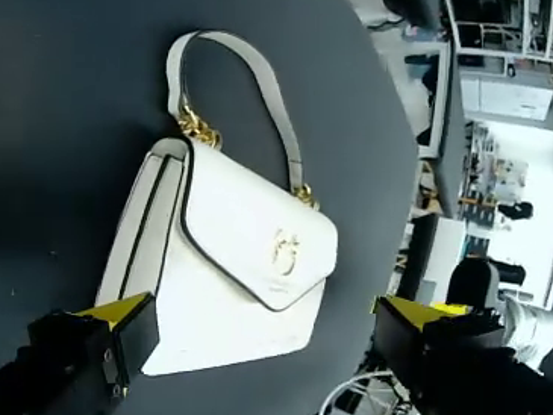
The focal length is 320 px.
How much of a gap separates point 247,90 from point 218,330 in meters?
0.19

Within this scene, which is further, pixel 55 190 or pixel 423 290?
pixel 423 290

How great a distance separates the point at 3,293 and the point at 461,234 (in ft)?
5.72

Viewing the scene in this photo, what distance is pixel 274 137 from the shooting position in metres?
0.30

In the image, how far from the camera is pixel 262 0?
0.24 m

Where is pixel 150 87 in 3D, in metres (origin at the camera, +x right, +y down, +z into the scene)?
(-0.080, -0.077, 0.184)

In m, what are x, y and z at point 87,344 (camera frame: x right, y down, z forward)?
(-0.045, 0.034, 0.063)

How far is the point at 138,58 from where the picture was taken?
172mm

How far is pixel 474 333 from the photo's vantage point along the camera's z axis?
6.8 cm

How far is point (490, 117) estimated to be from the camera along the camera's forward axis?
419.2 cm

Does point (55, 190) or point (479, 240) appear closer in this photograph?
point (55, 190)

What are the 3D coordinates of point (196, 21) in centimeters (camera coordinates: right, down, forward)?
(-5.7, -13.3, 19.8)

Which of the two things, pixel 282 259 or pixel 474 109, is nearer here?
pixel 282 259

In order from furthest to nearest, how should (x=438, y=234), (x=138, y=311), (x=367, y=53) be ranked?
1. (x=438, y=234)
2. (x=367, y=53)
3. (x=138, y=311)

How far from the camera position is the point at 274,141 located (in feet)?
0.97

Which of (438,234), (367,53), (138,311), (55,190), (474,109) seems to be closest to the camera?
(138,311)

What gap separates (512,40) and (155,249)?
4.48m

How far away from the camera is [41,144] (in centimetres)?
13.6

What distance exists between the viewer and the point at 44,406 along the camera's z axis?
0.134ft

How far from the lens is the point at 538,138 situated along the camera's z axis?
4.00 meters

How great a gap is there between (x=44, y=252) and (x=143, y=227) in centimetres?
6.3

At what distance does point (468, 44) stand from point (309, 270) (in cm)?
434.3

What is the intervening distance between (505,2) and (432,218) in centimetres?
300.6
